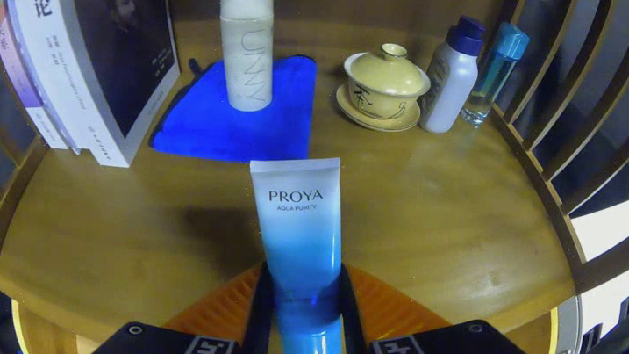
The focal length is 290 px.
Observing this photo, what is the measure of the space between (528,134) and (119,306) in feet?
1.39

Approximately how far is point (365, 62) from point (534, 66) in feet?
0.67

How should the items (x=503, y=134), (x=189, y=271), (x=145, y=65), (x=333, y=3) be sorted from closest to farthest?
1. (x=189, y=271)
2. (x=145, y=65)
3. (x=333, y=3)
4. (x=503, y=134)

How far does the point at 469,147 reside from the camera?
0.926 ft

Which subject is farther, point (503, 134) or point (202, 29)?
point (503, 134)

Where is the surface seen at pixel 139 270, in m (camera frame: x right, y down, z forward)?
(-0.120, 0.079, 0.164)

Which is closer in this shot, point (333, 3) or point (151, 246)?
point (151, 246)

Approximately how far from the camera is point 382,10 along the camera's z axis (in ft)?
0.87

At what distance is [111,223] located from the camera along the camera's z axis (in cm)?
18.0

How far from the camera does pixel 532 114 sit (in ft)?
0.83

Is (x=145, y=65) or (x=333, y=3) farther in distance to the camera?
(x=333, y=3)

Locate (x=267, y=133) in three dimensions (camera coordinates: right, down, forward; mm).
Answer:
(-39, -40, 233)

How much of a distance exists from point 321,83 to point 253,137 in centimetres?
13.6

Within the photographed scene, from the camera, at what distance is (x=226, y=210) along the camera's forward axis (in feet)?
0.67

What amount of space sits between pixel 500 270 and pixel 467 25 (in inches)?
9.53

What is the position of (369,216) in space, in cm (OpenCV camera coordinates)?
(4.2, 3.5, 21.7)

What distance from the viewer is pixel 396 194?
234 mm

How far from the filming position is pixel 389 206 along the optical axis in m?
0.23

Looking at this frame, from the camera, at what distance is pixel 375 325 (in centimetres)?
8.7

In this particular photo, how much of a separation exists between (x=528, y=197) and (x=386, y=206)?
0.560 ft

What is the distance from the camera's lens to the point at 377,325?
0.09 metres

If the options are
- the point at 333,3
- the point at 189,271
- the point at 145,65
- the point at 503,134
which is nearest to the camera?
the point at 189,271

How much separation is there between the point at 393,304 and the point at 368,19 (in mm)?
314
